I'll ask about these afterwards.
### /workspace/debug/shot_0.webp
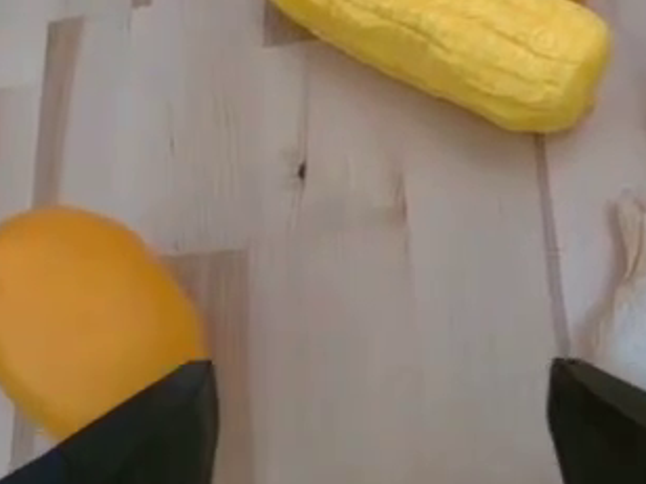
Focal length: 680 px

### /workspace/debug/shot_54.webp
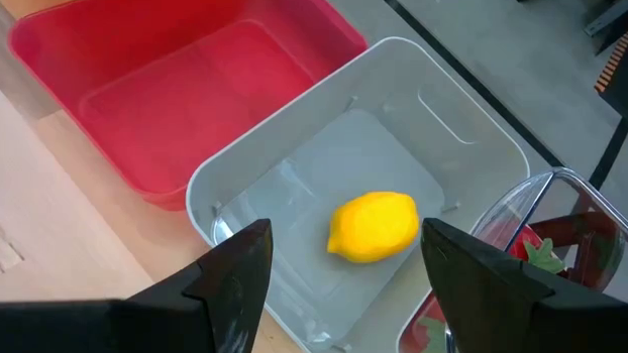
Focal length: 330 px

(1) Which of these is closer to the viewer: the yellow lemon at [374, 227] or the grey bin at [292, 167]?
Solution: the yellow lemon
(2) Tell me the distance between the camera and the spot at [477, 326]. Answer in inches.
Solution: 3.0 inches
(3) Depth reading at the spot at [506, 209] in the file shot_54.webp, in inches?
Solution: 7.3 inches
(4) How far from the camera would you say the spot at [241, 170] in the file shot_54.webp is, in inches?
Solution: 8.0 inches
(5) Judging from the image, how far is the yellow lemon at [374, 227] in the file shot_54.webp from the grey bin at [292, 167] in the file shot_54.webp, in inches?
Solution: 3.2 inches
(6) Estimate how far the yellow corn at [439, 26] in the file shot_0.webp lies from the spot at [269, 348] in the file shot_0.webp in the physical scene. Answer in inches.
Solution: 4.2 inches
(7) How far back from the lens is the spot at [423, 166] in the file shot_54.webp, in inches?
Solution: 11.4 inches
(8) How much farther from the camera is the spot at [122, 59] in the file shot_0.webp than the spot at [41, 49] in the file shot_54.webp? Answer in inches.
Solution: 2.8 inches
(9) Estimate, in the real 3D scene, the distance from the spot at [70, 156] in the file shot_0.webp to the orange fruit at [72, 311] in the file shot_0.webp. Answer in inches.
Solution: 3.7 inches
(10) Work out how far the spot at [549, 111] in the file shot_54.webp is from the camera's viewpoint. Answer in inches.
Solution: 66.8 inches
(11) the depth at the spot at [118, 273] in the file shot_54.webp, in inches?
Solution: 7.9 inches
